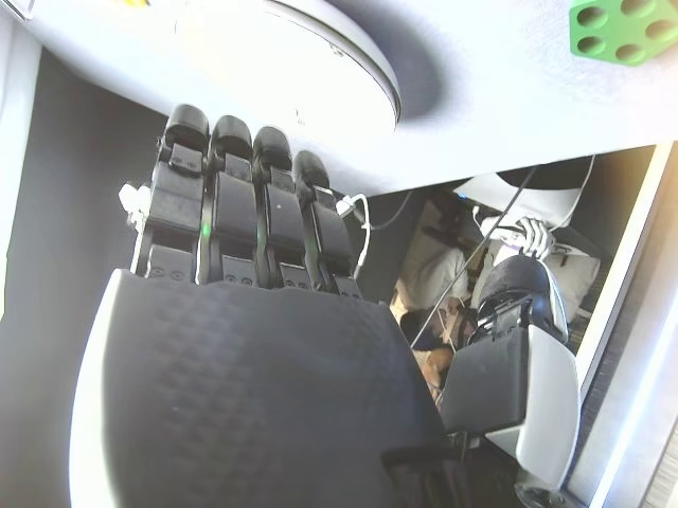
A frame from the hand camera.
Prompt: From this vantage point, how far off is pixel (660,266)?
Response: 15.9 in

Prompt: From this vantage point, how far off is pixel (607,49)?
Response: 6.9 in

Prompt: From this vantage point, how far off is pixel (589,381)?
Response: 16.9 in

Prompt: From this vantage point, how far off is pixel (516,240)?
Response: 35.8 in

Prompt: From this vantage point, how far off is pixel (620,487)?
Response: 14.5 in

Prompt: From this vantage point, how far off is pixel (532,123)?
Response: 10.9 in

